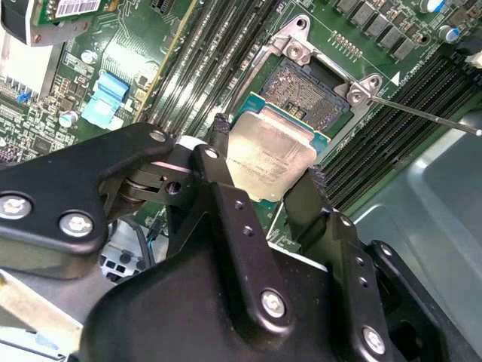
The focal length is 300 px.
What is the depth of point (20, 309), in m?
0.058
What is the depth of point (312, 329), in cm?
7.0
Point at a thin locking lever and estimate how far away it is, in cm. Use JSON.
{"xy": [423, 115], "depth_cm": 13.8}
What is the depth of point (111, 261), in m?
0.281
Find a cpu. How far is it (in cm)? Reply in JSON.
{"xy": [270, 157], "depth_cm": 14.5}
